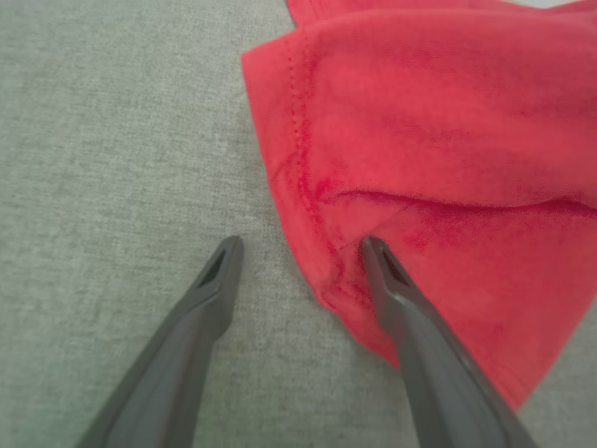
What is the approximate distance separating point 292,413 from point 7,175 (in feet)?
0.383

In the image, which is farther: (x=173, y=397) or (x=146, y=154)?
(x=146, y=154)

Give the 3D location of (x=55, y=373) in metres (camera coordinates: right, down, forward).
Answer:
(-0.065, 0.040, 0.074)

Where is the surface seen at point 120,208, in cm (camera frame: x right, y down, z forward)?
(-5.7, -0.5, 9.4)

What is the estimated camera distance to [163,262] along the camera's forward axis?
9.0 cm

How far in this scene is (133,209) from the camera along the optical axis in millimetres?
95

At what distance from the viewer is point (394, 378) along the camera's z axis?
0.091 metres

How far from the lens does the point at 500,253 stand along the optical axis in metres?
0.107

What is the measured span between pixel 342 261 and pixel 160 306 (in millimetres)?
57

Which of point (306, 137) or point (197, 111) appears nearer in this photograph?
point (306, 137)

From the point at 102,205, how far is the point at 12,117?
5.1 cm

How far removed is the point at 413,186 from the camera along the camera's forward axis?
0.097m

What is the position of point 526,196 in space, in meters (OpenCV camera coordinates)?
(0.078, -0.009, 0.102)

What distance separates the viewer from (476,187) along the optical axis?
9.9 centimetres

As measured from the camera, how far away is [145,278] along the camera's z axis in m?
0.088

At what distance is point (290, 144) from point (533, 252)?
0.097m

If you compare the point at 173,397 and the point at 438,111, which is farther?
the point at 438,111

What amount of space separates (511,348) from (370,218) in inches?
2.51

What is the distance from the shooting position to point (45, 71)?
112mm

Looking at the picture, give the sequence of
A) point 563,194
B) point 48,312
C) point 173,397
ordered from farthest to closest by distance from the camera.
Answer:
1. point 563,194
2. point 48,312
3. point 173,397

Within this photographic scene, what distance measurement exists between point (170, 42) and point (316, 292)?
0.407 feet

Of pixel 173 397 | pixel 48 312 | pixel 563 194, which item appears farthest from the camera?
pixel 563 194

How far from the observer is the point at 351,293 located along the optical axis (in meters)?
0.094
